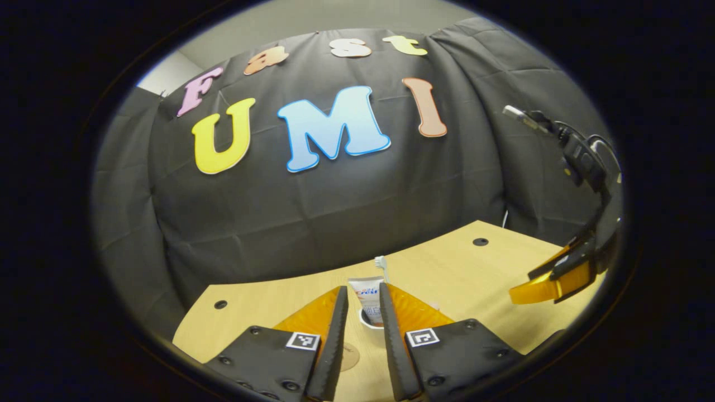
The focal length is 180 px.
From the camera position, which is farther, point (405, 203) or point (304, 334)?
point (405, 203)

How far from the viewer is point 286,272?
62.2 cm

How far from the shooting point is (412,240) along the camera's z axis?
691mm

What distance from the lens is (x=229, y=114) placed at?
515 mm

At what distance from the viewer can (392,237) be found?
2.223 feet

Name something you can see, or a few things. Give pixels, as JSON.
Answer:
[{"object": "toothpaste", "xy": [369, 298]}, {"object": "cup", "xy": [370, 322]}, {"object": "coaster", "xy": [349, 357]}]

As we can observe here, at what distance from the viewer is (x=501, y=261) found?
0.35 m

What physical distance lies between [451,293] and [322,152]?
63.8cm

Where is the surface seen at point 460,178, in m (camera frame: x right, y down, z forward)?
(0.456, -0.132, 0.690)

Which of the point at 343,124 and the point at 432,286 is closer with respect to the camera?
the point at 432,286

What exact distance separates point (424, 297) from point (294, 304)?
0.33 meters

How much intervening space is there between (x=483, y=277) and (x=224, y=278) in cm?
95.7

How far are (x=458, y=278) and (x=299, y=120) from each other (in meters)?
0.78

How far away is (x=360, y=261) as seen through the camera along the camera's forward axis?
666 mm

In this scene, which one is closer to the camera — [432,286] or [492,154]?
[432,286]

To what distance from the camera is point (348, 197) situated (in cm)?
64.1

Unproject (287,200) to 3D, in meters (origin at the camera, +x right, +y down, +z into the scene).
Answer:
(-0.251, -0.021, 0.610)

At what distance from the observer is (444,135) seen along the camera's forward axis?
658 millimetres
